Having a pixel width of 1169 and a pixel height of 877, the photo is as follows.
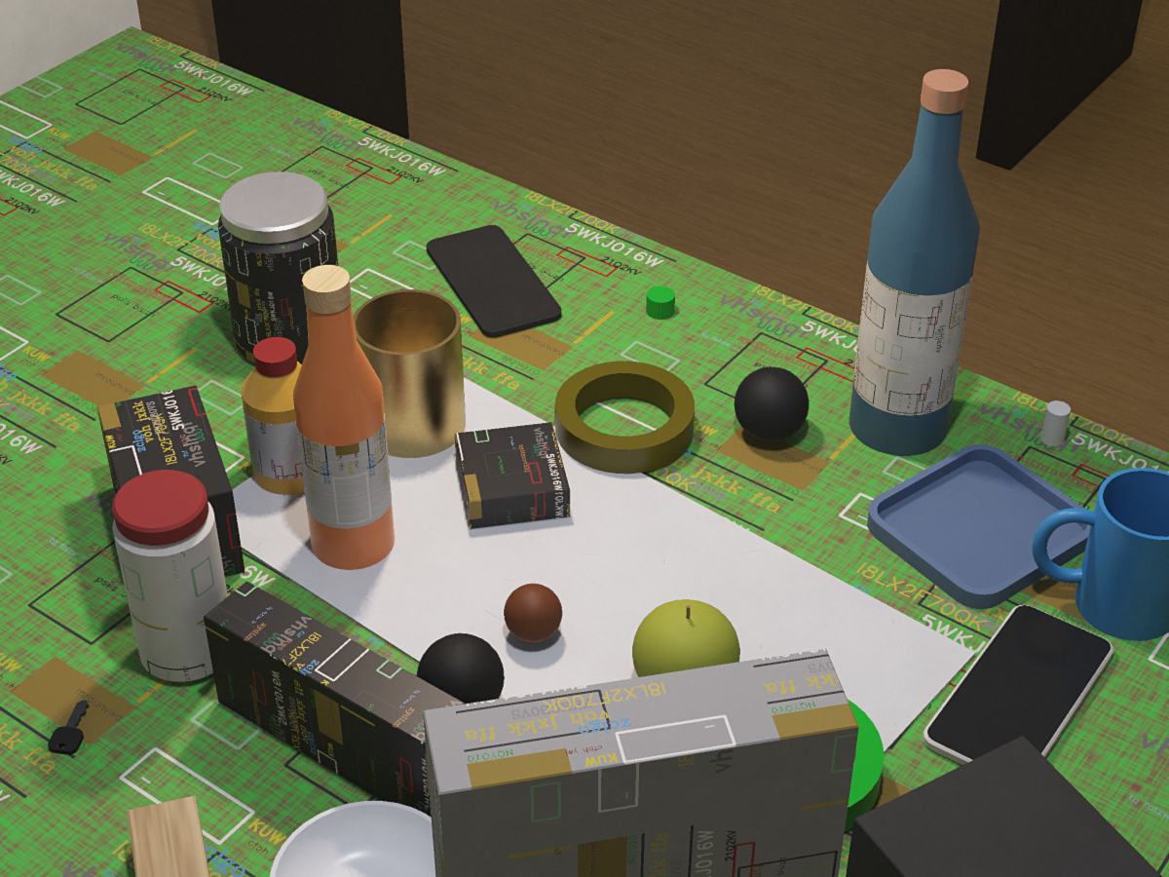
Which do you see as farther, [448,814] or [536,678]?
[536,678]

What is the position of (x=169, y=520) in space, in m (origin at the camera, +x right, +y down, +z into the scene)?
(-0.258, 0.051, 1.204)

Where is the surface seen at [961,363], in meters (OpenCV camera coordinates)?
(0.578, -0.114, 2.971)

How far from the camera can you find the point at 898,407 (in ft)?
4.720

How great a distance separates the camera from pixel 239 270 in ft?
4.885

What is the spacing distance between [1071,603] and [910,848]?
0.301 m

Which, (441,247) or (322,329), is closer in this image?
(322,329)

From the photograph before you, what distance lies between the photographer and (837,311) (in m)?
3.073

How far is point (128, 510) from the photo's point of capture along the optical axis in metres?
1.212

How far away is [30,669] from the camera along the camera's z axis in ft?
4.261

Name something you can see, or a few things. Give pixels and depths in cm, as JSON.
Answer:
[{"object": "tray", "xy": [975, 525], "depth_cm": 140.4}, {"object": "jar", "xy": [169, 570], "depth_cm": 121.7}]

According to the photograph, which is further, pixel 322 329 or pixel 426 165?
pixel 426 165

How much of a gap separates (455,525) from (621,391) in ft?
0.631

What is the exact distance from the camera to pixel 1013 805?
1.141 metres

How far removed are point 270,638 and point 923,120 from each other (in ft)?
1.824

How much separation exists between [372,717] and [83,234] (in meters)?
0.705

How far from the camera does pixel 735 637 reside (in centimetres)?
125.2

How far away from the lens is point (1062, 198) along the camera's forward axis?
332.3 cm
